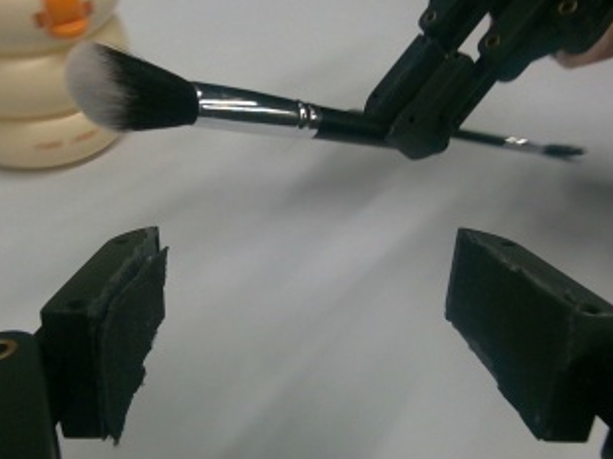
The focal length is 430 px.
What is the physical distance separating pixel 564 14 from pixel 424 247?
127 mm

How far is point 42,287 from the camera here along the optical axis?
0.593 feet

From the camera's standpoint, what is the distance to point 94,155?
239mm

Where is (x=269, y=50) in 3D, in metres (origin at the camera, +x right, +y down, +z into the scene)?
(-0.032, -0.150, 0.359)

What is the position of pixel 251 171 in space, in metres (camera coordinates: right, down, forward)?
(-0.033, -0.034, 0.256)

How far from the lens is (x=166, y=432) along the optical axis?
155mm

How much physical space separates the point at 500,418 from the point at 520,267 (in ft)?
0.438

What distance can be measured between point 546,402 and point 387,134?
0.400 feet

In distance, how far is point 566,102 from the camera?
386 mm

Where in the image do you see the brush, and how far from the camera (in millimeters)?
[245, 102], 140 millimeters

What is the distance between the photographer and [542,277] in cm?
7.9

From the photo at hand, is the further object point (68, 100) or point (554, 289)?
point (68, 100)

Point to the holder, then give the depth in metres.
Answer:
[6, 80], 0.178 metres

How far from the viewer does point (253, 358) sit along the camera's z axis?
181mm

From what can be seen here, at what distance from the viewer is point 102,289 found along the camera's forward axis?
0.069 meters

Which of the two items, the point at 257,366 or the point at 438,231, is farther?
the point at 438,231

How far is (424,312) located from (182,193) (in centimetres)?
14.1

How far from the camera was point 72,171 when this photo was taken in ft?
0.746

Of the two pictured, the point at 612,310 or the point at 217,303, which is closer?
the point at 612,310
